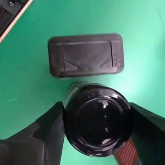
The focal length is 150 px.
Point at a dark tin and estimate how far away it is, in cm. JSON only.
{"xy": [85, 55], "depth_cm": 10.5}
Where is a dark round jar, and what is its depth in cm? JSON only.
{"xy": [97, 117], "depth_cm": 9.1}
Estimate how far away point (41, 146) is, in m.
0.06
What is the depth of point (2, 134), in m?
0.18
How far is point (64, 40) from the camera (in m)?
0.10
